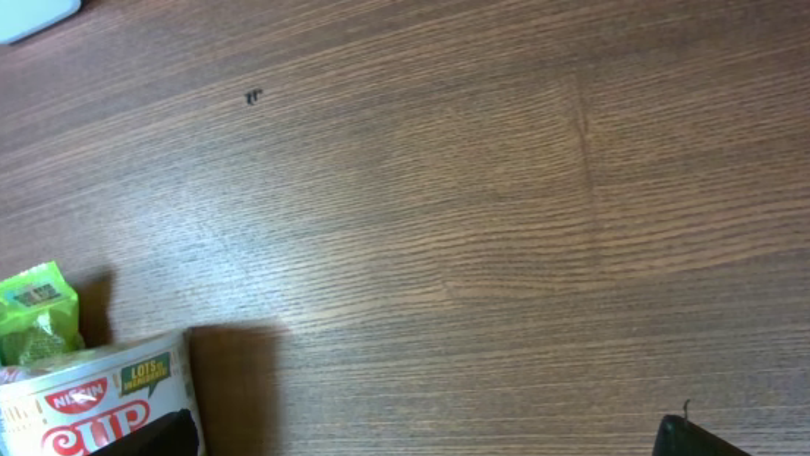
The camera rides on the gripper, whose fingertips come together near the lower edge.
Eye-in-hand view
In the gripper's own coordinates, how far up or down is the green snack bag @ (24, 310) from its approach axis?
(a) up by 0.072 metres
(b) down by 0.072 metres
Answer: b
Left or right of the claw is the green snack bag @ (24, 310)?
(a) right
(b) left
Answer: b
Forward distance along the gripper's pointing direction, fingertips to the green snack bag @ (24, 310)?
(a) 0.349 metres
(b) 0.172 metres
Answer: b
